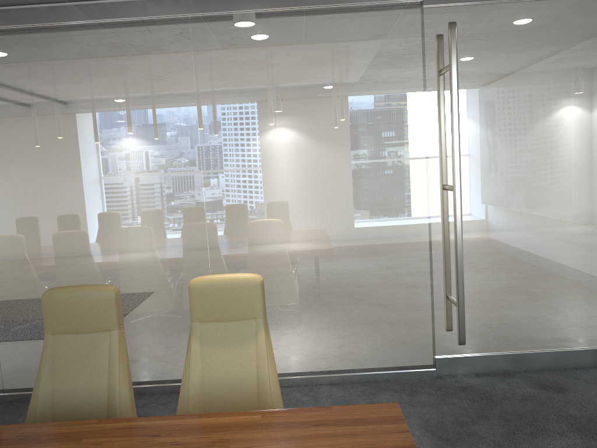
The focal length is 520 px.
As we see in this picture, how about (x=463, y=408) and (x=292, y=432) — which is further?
(x=463, y=408)

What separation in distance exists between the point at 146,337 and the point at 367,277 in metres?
2.09

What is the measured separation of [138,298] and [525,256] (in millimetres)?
3521

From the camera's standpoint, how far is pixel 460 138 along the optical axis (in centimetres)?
456

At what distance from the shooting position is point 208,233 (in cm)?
462

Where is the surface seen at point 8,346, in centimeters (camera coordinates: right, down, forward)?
(-266, 112, 474)

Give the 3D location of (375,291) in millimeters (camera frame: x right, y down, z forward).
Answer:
(692, 608, 4668)

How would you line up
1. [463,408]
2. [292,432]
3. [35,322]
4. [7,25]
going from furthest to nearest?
1. [35,322]
2. [7,25]
3. [463,408]
4. [292,432]

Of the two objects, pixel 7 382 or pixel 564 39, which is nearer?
pixel 564 39

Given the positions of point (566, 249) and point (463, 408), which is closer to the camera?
point (463, 408)

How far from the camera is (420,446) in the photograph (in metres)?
3.62

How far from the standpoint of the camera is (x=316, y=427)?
2176 mm

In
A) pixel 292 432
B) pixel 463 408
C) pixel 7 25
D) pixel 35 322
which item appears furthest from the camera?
pixel 35 322

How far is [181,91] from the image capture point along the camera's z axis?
4491mm

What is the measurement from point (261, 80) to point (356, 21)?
3.14 ft

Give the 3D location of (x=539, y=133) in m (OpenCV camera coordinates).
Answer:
(2.12, -0.79, 4.55)

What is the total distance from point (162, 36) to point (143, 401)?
127 inches

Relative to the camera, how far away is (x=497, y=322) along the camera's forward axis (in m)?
4.73

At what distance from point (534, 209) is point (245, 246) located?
103 inches

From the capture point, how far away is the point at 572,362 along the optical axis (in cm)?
474

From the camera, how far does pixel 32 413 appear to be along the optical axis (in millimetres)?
2799

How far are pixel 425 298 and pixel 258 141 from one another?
81.1 inches

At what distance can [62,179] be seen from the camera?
4578 millimetres
